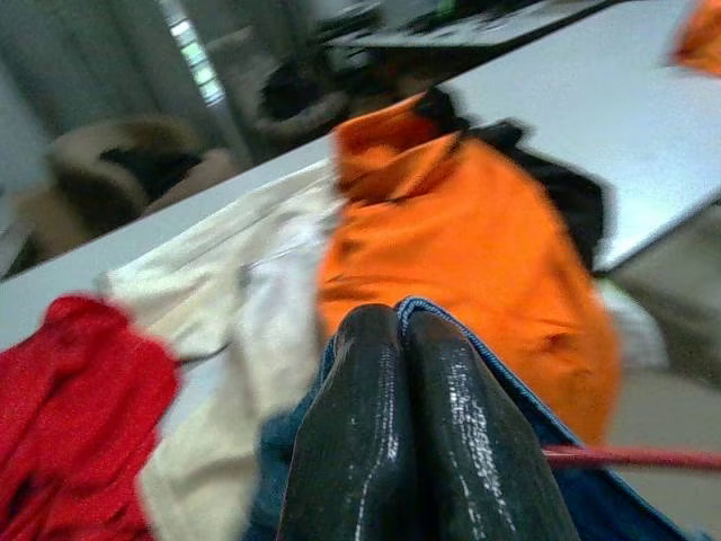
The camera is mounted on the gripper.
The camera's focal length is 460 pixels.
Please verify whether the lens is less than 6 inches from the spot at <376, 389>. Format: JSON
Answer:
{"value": true}
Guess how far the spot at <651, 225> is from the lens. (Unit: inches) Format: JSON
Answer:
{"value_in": 17.8}
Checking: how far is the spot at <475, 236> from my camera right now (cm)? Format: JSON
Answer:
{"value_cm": 36.4}
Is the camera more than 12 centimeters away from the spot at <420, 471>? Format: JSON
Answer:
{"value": false}
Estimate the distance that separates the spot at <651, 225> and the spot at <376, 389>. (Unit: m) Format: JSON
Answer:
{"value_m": 0.482}
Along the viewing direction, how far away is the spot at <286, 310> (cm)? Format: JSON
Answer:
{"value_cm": 41.9}
